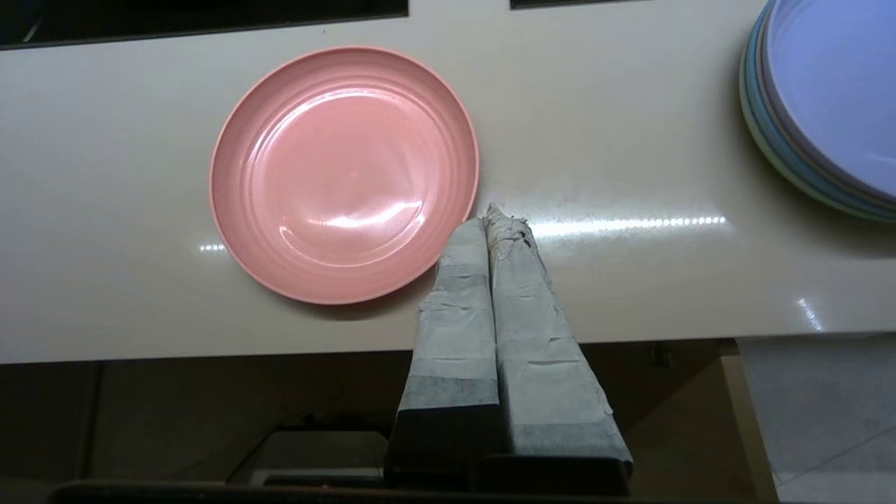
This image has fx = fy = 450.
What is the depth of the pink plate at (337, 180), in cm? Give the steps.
True span: about 19.5 cm
Edges: (265, 285), (419, 63)
Span in the image = sqrt((419 - 265)^2 + (285 - 63)^2) = 270 px
Distance from the camera = focal length * true span / span in the image = 450 * 19.5 / 270 = 32.5 cm
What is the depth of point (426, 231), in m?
0.33
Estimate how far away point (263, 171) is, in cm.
34.6
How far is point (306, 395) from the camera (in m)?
1.24
